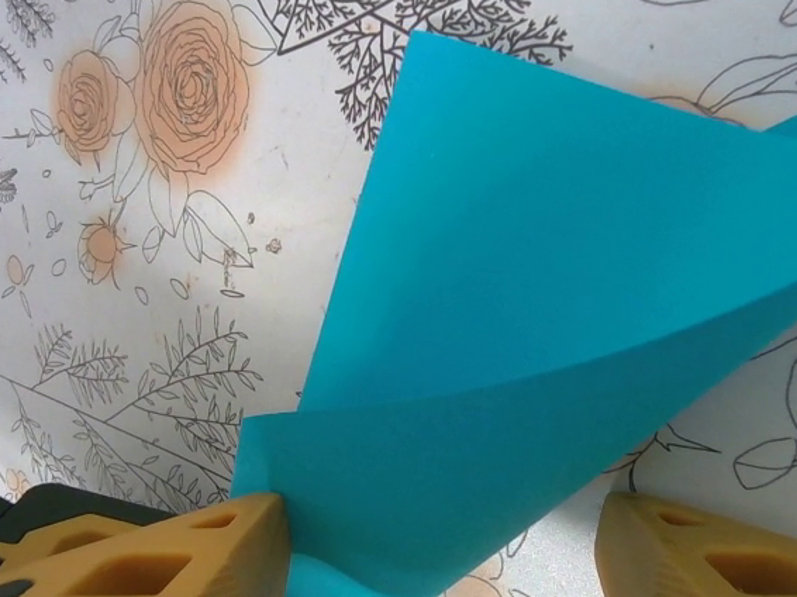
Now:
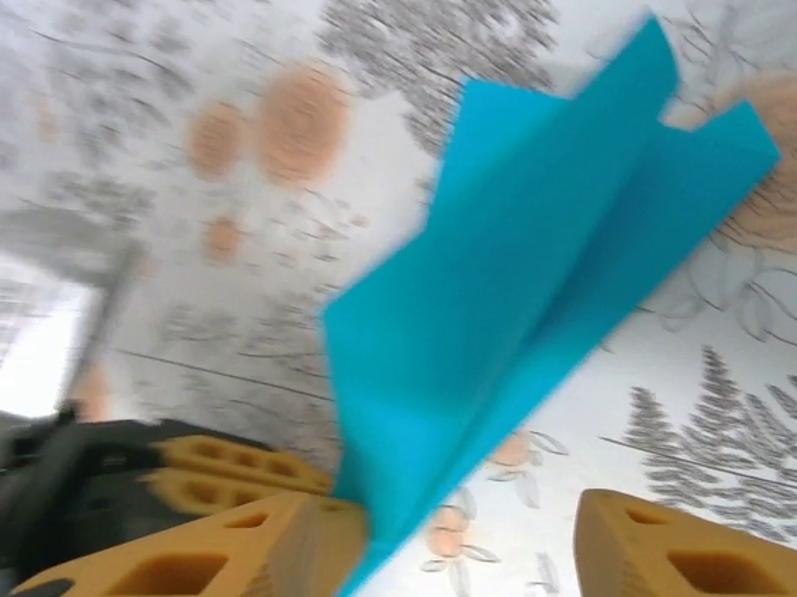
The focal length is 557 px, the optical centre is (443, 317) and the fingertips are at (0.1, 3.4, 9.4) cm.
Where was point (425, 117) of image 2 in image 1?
[363, 90]
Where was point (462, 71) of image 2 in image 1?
[417, 15]
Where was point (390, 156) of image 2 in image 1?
[312, 149]
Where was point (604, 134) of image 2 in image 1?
[647, 151]
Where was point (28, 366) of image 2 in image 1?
out of view
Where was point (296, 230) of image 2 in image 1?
[190, 247]
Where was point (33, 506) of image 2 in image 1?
out of view
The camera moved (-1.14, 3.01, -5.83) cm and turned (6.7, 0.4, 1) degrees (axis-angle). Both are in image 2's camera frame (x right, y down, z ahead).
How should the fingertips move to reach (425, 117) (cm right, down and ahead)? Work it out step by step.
Match in image 1: (363, 90)
Lens distortion: small
Without the rotation = (363, 90) rotated by (-6.7, -0.4, -1) degrees = (359, 164)
Disparity in x = 359 − 425 = -66 px
Pixels from centre = 359 − 443 = -84 px
Depth = (focal length × move right − pixels from centre × move ahead) ÷ disparity = (557 × (-1.14) − (-84) × (-5.83)) ÷ (-66) = (-634.98 − 489.72) ÷ (-66) = -1124.7 ÷ (-66) = 17.0 cm
Right of the camera = (x − centre x) × depth ÷ focal length = (425 − 443) × 17.0 ÷ 557 = -0.5 cm
Down from the camera = (y − centre y) × depth ÷ focal length = (117 − 317) × 17.0 ÷ 557 = -6.1 cm
From the fingertips = (right, down, depth) − fingertips = (-0.5, -6.1, 17.0) − (0.1, 3.4, 9.4) = (-0.6, -9.5, 7.6) cm
Between the fingers? no
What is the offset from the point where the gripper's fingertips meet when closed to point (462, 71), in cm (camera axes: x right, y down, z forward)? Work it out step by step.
Match in image 1: (417, 15)
Lens distortion: small
Without the rotation = (417, 15) rotated by (-6.7, -0.4, -1) degrees = (410, 95)
Disparity in x = 410 − 462 = -52 px
Pixels from centre = 410 − 443 = -33 px
Depth = (focal length × move right − pixels from centre × move ahead) ÷ disparity = (557 × (-1.14) − (-33) × (-5.83)) ÷ (-52) = (-634.98 − 192.39) ÷ (-52) = -827.37 ÷ (-52) = 15.9 cm
Right of the camera = (x − centre x) × depth ÷ focal length = (462 − 443) × 15.9 ÷ 557 = 0.5 cm
Down from the camera = (y − centre y) × depth ÷ focal length = (71 − 317) × 15.9 ÷ 557 = -7.0 cm
From the fingertips = (right, down, depth) − fingertips = (0.5, -7.0, 15.9) − (0.1, 3.4, 9.4) = (0.4, -10.4, 6.5) cm
Between the fingers? no
